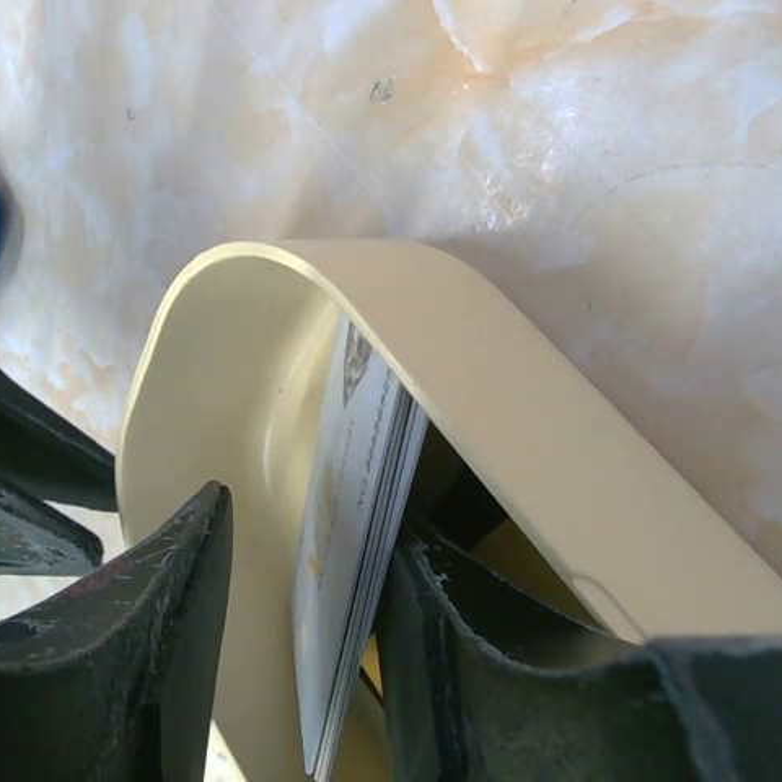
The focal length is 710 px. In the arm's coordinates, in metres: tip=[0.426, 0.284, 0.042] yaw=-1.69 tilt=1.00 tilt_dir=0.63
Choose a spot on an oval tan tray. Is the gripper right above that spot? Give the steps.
Oval tan tray: at (650, 557)
Spot straight below the gripper: (299, 493)
Error right in the picture ≈ 0.075 m
Error up in the picture ≈ 0.014 m (measured parallel to the ground, though from here the point appears below the landing spot)
Picture right, in the arm's axes = (cos(yaw), sin(yaw)) = (cos(-1.69), sin(-1.69)) = (-0.119, -0.993)
Picture up, in the arm's axes = (-sin(yaw), cos(yaw)) = (0.993, -0.119)
Move = error right × picture right + error up × picture up = 0.075 × (-0.119, -0.993) + 0.014 × (0.993, -0.119) = (0.005, -0.076) m
Target = tip + move = (0.426, 0.284) + (0.005, -0.076) = (0.431, 0.208) m
Length of the move = √(0.005² + (-0.076)²) = 0.076 m
Lined up (within 0.02 m)? 0.076 ≥ 0.02, so no
